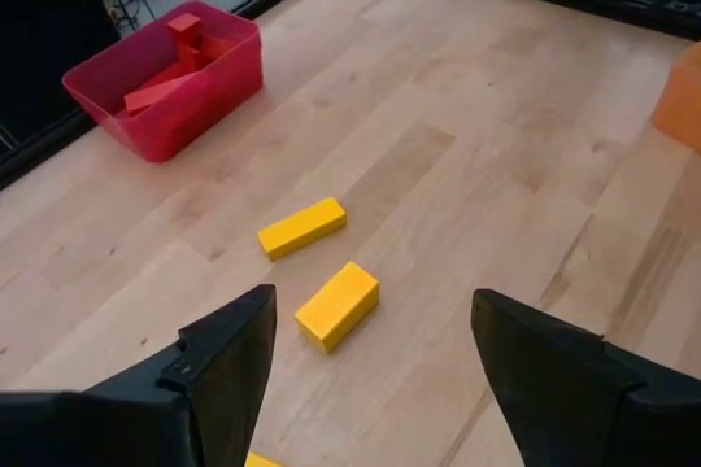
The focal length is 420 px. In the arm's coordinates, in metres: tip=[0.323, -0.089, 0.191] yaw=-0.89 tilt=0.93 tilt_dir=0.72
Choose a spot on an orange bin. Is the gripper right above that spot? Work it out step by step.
Orange bin: pixel (699, 116)
Going straight down, the gripper lands at: (366, 433)
Offset right in the image: about 0.302 m
Offset up in the image: about 0.247 m
Image right, in the arm's axes = (cos(yaw), sin(yaw)) = (cos(-0.89), sin(-0.89)) = (0.629, -0.777)
Image up, in the arm's axes = (-sin(yaw), cos(yaw)) = (0.777, 0.629)
Move = offset right * image right + offset up * image up = 0.302 * (0.629, -0.777) + 0.247 * (0.777, 0.629) = (0.382, -0.079) m
Target = tip + move = (0.323, -0.089) + (0.382, -0.079) = (0.705, -0.168) m
Length of the move = sqrt(0.382^2 + (-0.079)^2) = 0.390 m
Lined up (within 0.02 m)? 0.390 >= 0.02, so no
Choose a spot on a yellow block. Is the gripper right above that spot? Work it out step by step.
Yellow block: pixel (347, 297)
Going straight down, the gripper lands at: (366, 433)
Offset right in the image: about -0.011 m
Offset up in the image: about 0.086 m
Image right, in the arm's axes = (cos(yaw), sin(yaw)) = (cos(-0.89), sin(-0.89)) = (0.629, -0.777)
Image up, in the arm's axes = (-sin(yaw), cos(yaw)) = (0.777, 0.629)
Move = offset right * image right + offset up * image up = -0.011 * (0.629, -0.777) + 0.086 * (0.777, 0.629) = (0.060, 0.063) m
Target = tip + move = (0.323, -0.089) + (0.060, 0.063) = (0.383, -0.026) m
Length of the move = sqrt(0.060^2 + 0.063^2) = 0.087 m
Lined up (within 0.02 m)? 0.087 >= 0.02, so no
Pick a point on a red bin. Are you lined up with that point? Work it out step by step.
Red bin: pixel (156, 131)
Going straight down, the gripper lands at: (366, 433)
Offset right in the image: about -0.195 m
Offset up in the image: about 0.269 m
Image right, in the arm's axes = (cos(yaw), sin(yaw)) = (cos(-0.89), sin(-0.89)) = (0.629, -0.777)
Image up, in the arm's axes = (-sin(yaw), cos(yaw)) = (0.777, 0.629)
Move = offset right * image right + offset up * image up = -0.195 * (0.629, -0.777) + 0.269 * (0.777, 0.629) = (0.086, 0.321) m
Target = tip + move = (0.323, -0.089) + (0.086, 0.321) = (0.409, 0.232) m
Length of the move = sqrt(0.086^2 + 0.321^2) = 0.332 m
Lined up (within 0.02 m)? 0.332 >= 0.02, so no
